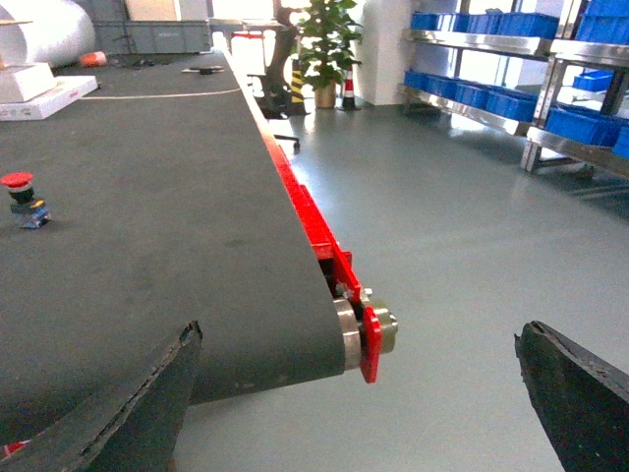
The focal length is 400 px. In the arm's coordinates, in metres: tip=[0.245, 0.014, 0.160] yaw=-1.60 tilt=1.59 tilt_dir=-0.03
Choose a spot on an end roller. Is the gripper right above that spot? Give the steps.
End roller: pixel (352, 336)
Spot straight below the gripper: below the image
Gap right in the image ≈ 0.022 m
Gap up in the image ≈ 0.259 m
Image right, in the arm's axes = (cos(yaw), sin(yaw)) = (cos(-1.60), sin(-1.60)) = (-0.029, -1.000)
Image up, in the arm's axes = (-sin(yaw), cos(yaw)) = (1.000, -0.029)
Move = gap right × image right + gap up × image up = 0.022 × (-0.029, -1.000) + 0.259 × (1.000, -0.029) = (0.258, -0.030) m
Target = tip + move = (0.245, 0.014) + (0.258, -0.030) = (0.503, -0.016) m
Distance to move = √(0.258² + (-0.030)²) = 0.260 m
Lined up (within 0.02 m)? 0.260 ≥ 0.02, so no
